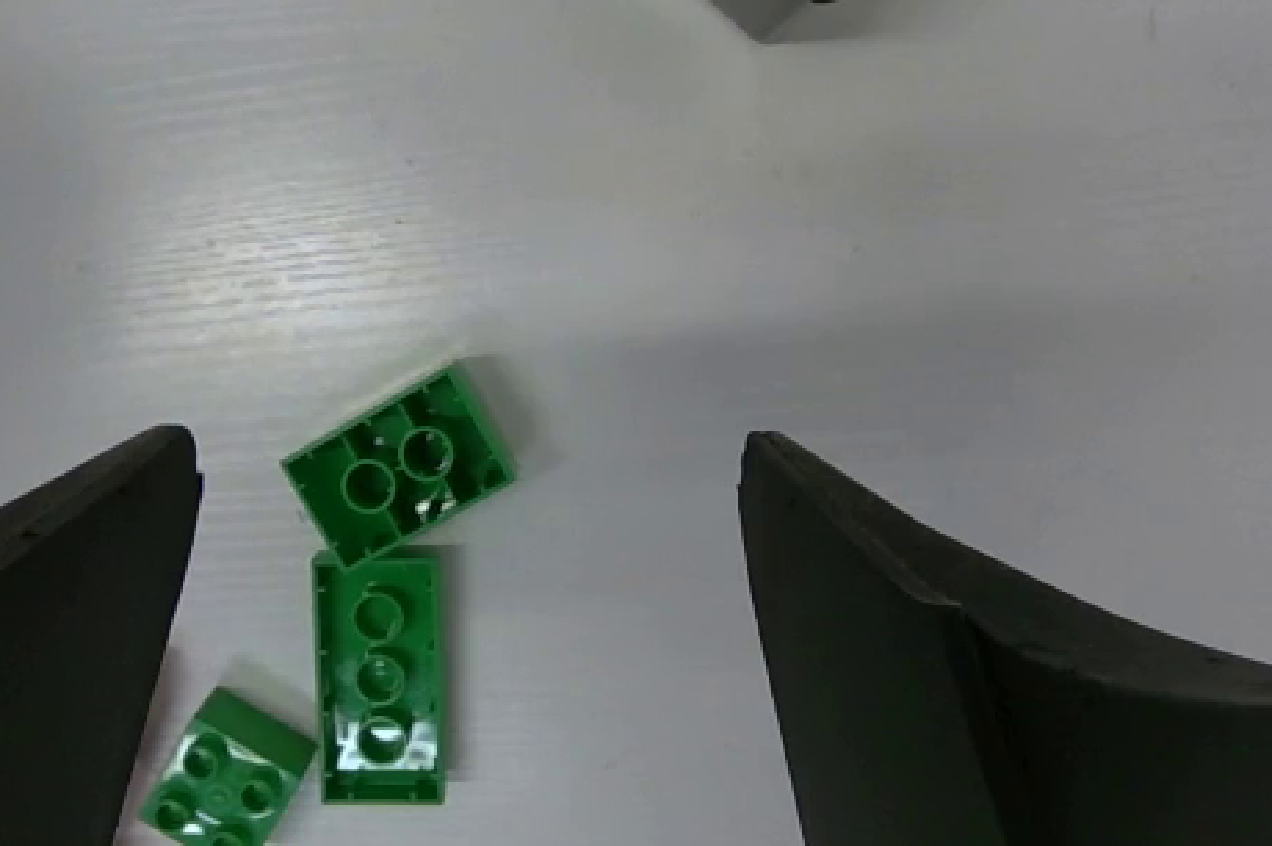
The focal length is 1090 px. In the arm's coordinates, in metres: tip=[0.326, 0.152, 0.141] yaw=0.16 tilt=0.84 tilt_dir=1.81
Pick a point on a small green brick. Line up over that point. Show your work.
Small green brick: pixel (380, 628)
Where the gripper would land: (530, 376)
Gap right in the image ≈ -0.037 m
Gap up in the image ≈ -0.064 m
Image right, in the arm's axes = (cos(yaw), sin(yaw)) = (cos(0.16), sin(0.16)) = (0.987, 0.159)
Image up, in the arm's axes = (-sin(yaw), cos(yaw)) = (-0.159, 0.987)
Move = gap right * image right + gap up * image up = -0.037 * (0.987, 0.159) + (-0.064) * (-0.159, 0.987) = (-0.026, -0.069) m
Target = tip + move = (0.326, 0.152) + (-0.026, -0.069) = (0.300, 0.083) m
Distance to move = sqrt((-0.026)^2 + (-0.069)^2) = 0.074 m
Already lined up (within 0.02 m)? 0.074 >= 0.02, so no
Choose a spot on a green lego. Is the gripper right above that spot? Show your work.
Green lego: pixel (239, 767)
Where the gripper would land: (530, 376)
Gap right in the image ≈ -0.070 m
Gap up in the image ≈ -0.097 m
Image right, in the arm's axes = (cos(yaw), sin(yaw)) = (cos(0.16), sin(0.16)) = (0.987, 0.159)
Image up, in the arm's axes = (-sin(yaw), cos(yaw)) = (-0.159, 0.987)
Move = gap right * image right + gap up * image up = -0.070 * (0.987, 0.159) + (-0.097) * (-0.159, 0.987) = (-0.054, -0.107) m
Target = tip + move = (0.326, 0.152) + (-0.054, -0.107) = (0.272, 0.045) m
Distance to move = sqrt((-0.054)^2 + (-0.107)^2) = 0.120 m
Lined up (within 0.02 m)? 0.120 >= 0.02, so no
